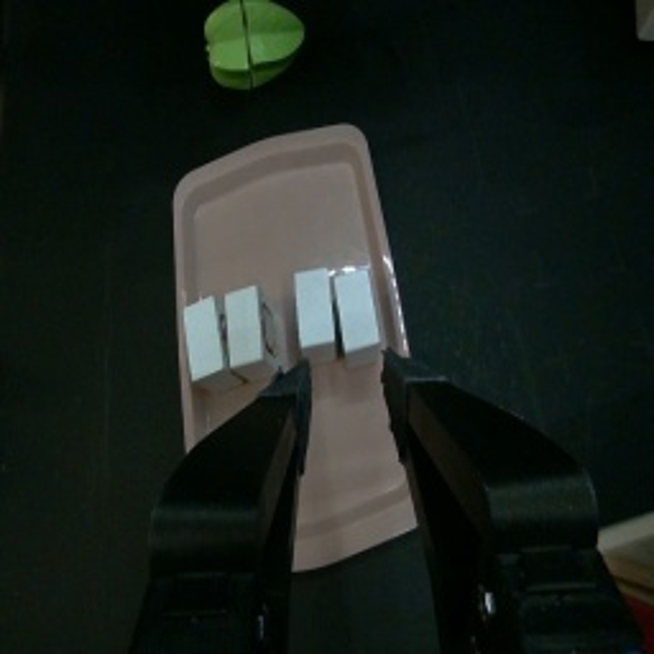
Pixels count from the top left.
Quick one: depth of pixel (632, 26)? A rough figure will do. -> It's roughly 316 millimetres from the lens.
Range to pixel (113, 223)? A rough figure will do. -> About 312 millimetres.
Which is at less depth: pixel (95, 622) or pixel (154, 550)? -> It looks like pixel (154, 550) is nearer.
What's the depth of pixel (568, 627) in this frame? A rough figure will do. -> About 63 millimetres from the camera.
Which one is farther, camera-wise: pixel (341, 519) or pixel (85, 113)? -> Looks like pixel (85, 113).
